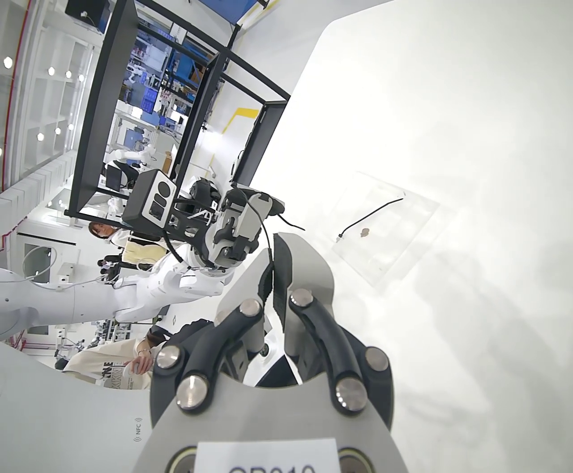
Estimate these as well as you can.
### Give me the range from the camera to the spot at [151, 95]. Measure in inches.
142.3 in

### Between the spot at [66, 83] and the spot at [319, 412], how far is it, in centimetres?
585.4 cm

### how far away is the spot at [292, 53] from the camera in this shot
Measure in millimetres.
2020 mm

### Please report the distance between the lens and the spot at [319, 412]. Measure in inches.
2.2 in

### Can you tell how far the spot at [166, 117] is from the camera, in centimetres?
380.4 cm

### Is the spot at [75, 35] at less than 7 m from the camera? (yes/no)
Yes

